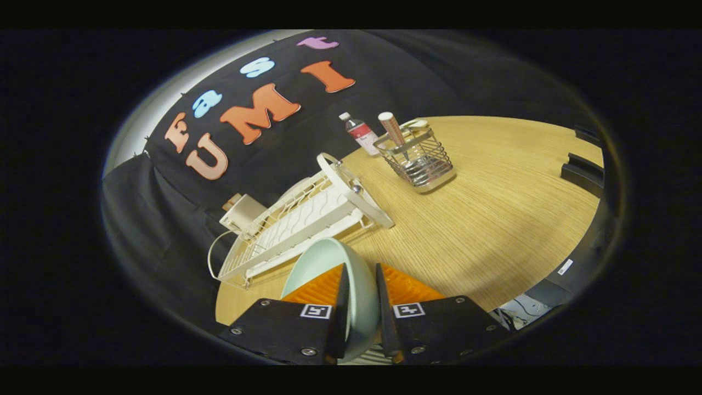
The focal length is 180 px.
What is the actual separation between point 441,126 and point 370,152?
224 millimetres

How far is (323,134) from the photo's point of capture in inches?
29.94

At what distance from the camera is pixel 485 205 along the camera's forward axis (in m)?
0.155

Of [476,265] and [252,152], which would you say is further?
[252,152]

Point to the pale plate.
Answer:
[329,260]

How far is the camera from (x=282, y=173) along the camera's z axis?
82.9 centimetres

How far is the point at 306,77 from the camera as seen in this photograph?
1.946 feet

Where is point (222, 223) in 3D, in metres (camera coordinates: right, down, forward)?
(-0.515, 0.084, 0.562)

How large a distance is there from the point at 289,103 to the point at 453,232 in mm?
844

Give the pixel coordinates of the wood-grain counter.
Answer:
(493, 220)

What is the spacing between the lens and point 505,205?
137mm

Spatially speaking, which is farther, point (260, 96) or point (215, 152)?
point (215, 152)

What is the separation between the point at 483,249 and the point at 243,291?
507mm

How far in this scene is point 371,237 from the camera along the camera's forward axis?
0.239m

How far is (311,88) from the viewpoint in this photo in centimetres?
62.9

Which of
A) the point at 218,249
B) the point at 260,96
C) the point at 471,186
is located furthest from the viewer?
the point at 218,249

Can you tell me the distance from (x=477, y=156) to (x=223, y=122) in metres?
1.015

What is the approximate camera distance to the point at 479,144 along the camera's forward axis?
22.9 cm

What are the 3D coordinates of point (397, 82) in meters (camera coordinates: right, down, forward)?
(0.203, -0.675, 0.648)
